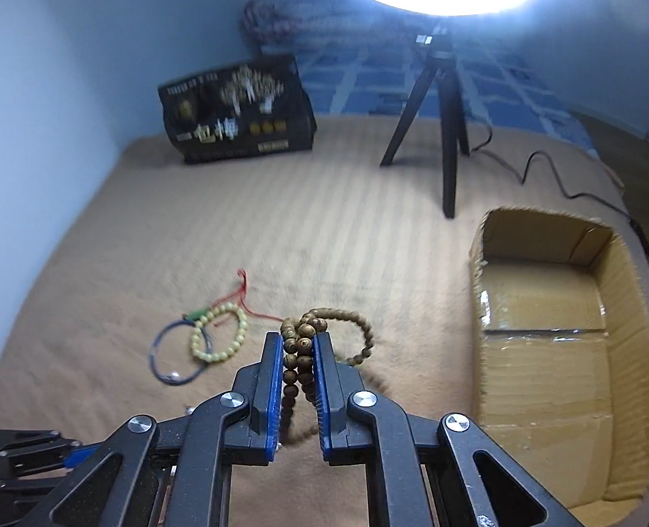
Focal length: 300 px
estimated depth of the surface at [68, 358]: 27.4 centimetres
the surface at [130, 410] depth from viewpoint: 23.1 centimetres
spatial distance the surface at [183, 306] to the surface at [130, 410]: 12.9 centimetres
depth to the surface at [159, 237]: 37.5 centimetres
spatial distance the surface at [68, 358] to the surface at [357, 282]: 37.8 centimetres
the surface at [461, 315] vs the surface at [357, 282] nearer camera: the surface at [461, 315]
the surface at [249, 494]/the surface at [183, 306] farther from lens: the surface at [183, 306]
